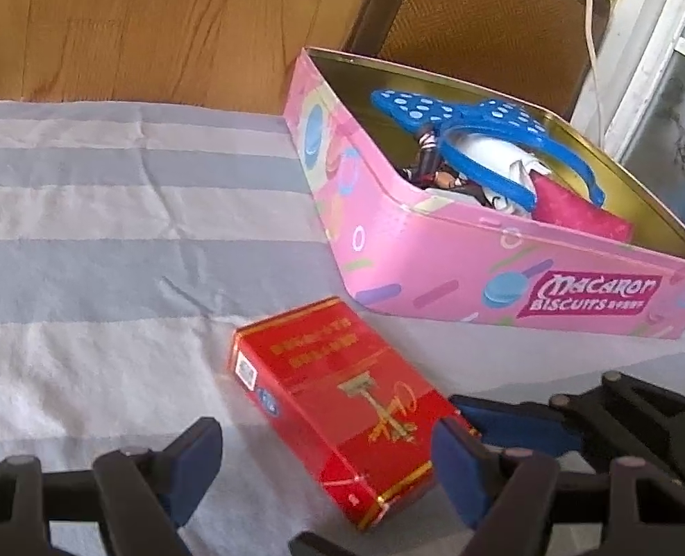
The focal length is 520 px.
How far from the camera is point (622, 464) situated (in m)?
0.089

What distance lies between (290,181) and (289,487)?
0.240 m

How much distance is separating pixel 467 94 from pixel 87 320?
1.485 ft

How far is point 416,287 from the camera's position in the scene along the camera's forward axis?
259 millimetres

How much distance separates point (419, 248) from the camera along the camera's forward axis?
24.4cm

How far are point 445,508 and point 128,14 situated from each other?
43.8cm

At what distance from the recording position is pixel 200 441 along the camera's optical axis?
0.120 metres

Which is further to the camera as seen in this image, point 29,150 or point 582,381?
point 29,150

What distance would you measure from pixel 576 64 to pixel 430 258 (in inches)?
20.61

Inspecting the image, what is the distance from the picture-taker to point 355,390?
0.187m

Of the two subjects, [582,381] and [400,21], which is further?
[400,21]

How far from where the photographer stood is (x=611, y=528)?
0.066 meters

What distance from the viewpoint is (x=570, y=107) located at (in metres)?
0.655

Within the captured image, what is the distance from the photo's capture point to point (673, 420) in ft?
0.489

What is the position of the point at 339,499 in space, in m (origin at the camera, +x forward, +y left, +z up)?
(0.165, 0.001, -0.075)

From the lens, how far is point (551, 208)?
36.6cm

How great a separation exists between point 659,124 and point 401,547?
0.690 meters

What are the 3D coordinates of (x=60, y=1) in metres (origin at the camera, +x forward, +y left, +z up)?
(0.342, 0.232, 0.237)

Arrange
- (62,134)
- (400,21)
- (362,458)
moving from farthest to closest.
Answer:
(400,21) → (62,134) → (362,458)

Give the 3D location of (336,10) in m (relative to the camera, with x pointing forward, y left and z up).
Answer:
(0.461, 0.004, 0.262)

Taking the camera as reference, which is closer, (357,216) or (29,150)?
(357,216)

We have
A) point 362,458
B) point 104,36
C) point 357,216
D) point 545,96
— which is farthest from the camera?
point 545,96

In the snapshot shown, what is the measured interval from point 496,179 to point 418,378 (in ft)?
0.581
